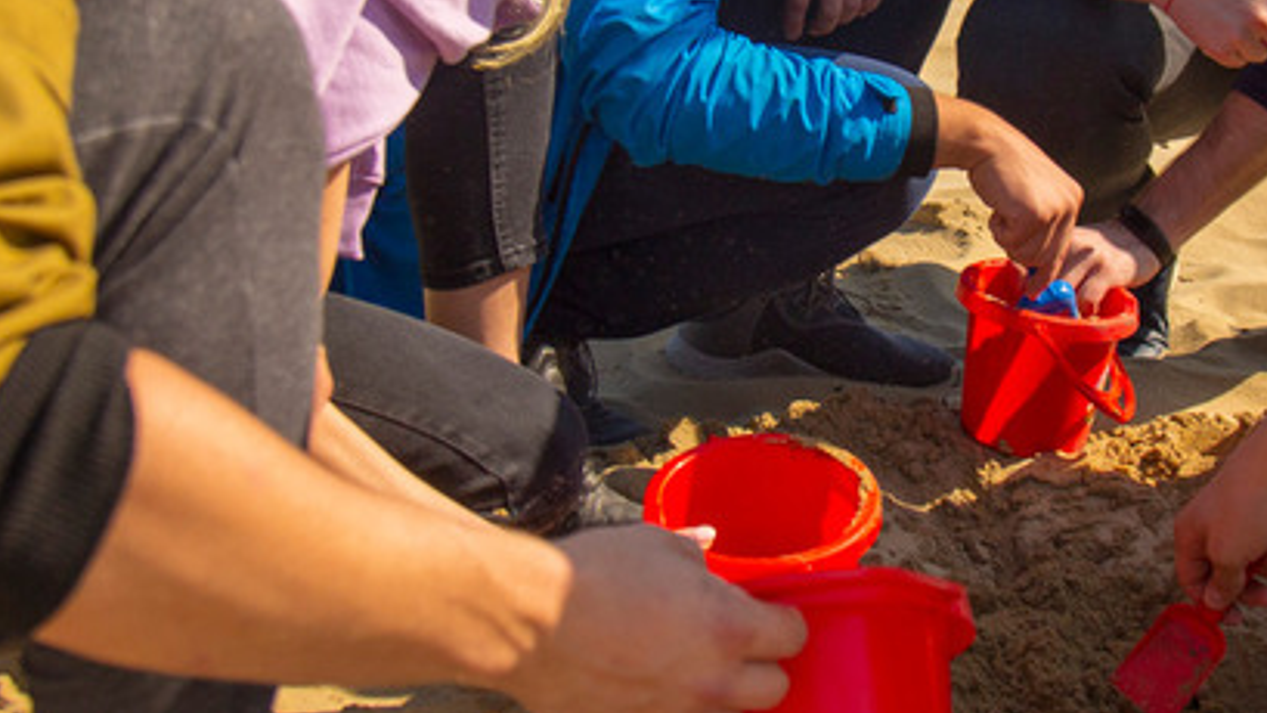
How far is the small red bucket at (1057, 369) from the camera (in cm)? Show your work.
Edge pixels: (1016, 262), (1016, 454)
Physical size ≈ 29.1 cm
Size in pixels = 454 - 262 = 192 px
Focal length ≈ 1910 px
Depth = focal length × physical size / size in pixels = 1910 × 29.1 / 192 = 289.5 cm
